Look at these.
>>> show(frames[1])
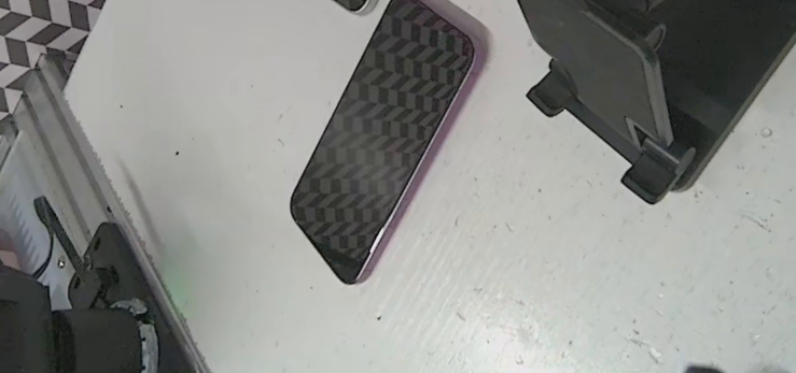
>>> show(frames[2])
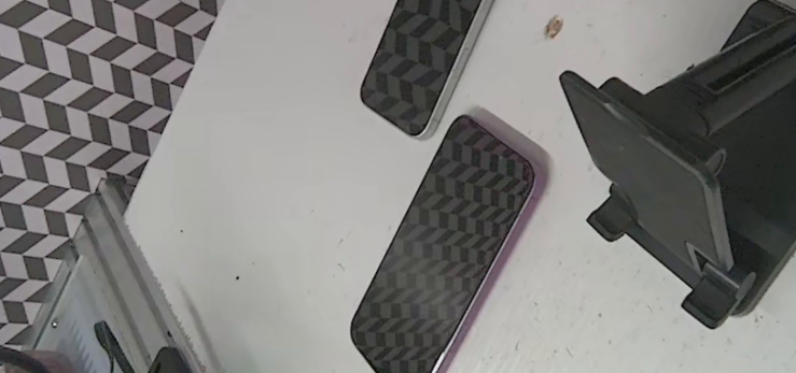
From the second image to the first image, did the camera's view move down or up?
down
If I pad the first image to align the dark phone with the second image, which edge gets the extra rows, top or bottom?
top
